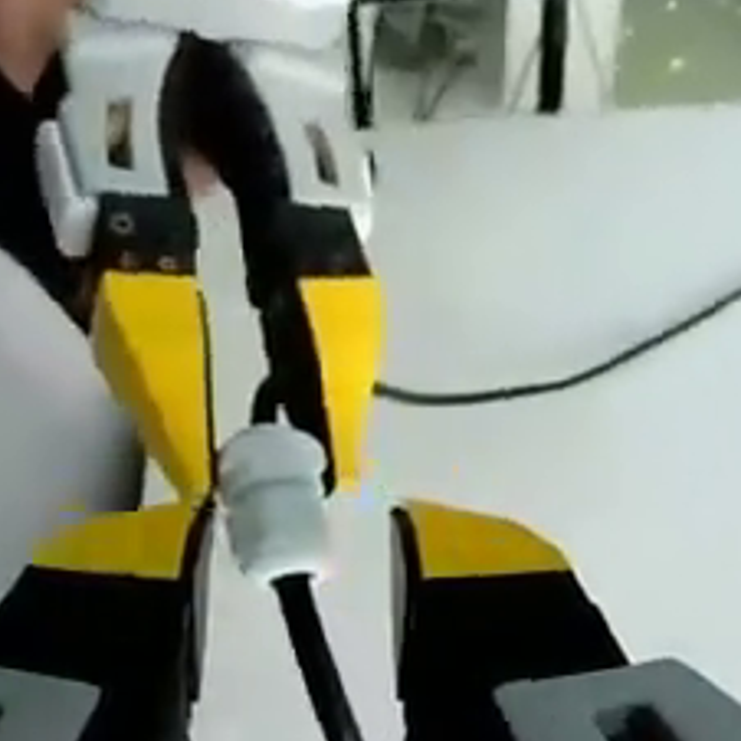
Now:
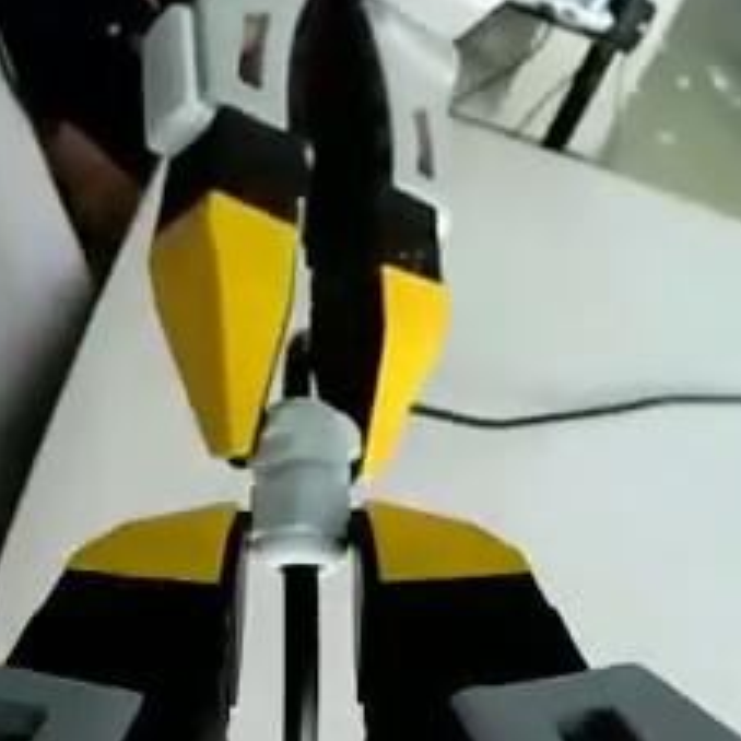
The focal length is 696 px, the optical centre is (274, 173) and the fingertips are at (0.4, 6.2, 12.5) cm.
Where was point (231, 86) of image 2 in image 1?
[105, 175]
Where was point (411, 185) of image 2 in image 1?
[313, 196]
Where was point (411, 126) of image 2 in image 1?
[304, 143]
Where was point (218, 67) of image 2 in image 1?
[89, 162]
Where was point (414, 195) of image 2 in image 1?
[318, 204]
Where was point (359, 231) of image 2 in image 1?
[277, 257]
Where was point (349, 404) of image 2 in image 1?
[310, 421]
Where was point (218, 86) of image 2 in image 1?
[93, 180]
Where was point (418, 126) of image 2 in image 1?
[311, 140]
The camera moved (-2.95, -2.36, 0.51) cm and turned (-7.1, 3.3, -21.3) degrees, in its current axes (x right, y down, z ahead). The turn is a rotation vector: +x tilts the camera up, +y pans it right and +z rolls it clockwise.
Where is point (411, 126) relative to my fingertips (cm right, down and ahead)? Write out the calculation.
Match in image 1: (304, 143)
Lens distortion: small
Without the rotation = (304, 143) rotated by (7.1, -3.3, 21.3) degrees = (290, 64)
Shift in x = 290 - 411 = -121 px
Pixels from centre = 290 - 274 = 16 px
Depth = (focal length * move right - pixels from centre * move ahead) / shift = (696 * (-2.95) - 16 * 0.51) / (-121) = (-2053.2 - 8.16) / (-121) = -2061.36 / (-121) = 17.0 cm
Right of the camera = (x - centre x) * depth / focal length = (411 - 274) * 17.0 / 696 = 3.3 cm
Down from the camera = (y - centre y) * depth / focal length = (126 - 173) * 17.0 / 696 = -1.1 cm
From the fingertips = (right, down, depth) - fingertips = (3.3, -1.1, 17.0) - (0.4, 6.2, 12.5) = (2.9, -7.3, 4.5) cm
Between the fingers? no
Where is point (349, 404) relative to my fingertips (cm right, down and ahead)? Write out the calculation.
Match in image 1: (310, 421)
Lens distortion: small
Without the rotation = (310, 421) rotated by (7.1, -3.3, 21.3) degrees = (196, 319)
Shift in x = 196 - 349 = -153 px
Pixels from centre = 196 - 274 = -78 px
Depth = (focal length * move right - pixels from centre * move ahead) / shift = (696 * (-2.95) - (-78) * 0.51) / (-153) = (-2053.2 - (-39.78)) / (-153) = -2013.42 / (-153) = 13.2 cm
Right of the camera: about 1.5 cm
Down from the camera: about 4.6 cm
From the fingertips = (right, down, depth) - fingertips = (1.5, 4.6, 13.2) - (0.4, 6.2, 12.5) = (1.1, -1.6, 0.7) cm
Between the fingers? maybe
